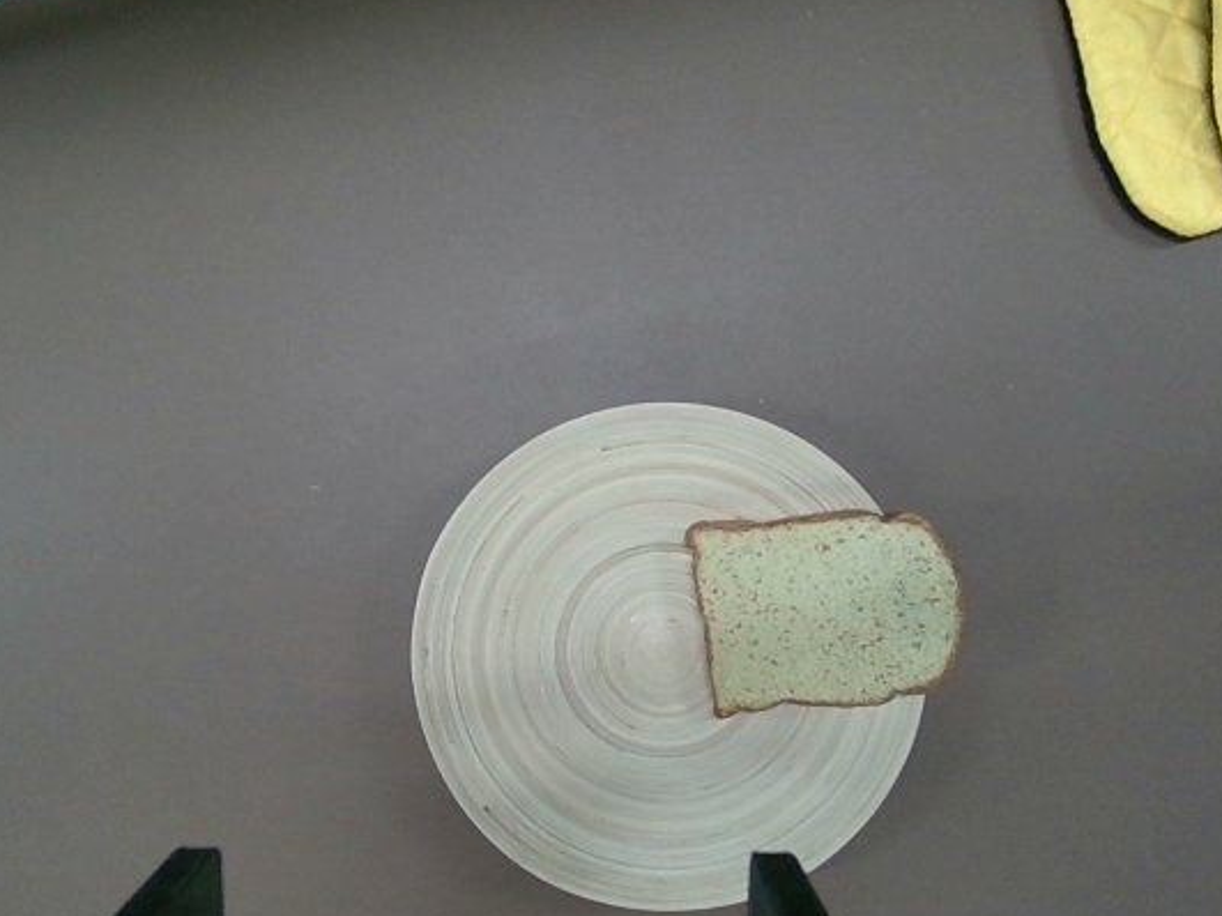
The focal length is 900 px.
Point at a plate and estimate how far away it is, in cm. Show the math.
Position in the image: (585, 661)
Opposite edges: (596, 412), (720, 905)
Size in the image = sqrt((720 - 596)^2 + (905 - 412)^2) = 508 px
Actual size ≈ 30.2 cm
Depth = focal length * actual size / size in the image = 900 * 30.2 / 508 = 53.5 cm
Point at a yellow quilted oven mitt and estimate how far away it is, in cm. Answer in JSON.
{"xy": [1170, 88], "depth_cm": 49.5}
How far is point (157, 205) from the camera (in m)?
0.553
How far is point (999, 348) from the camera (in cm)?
52.3
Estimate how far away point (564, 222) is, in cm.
53.7
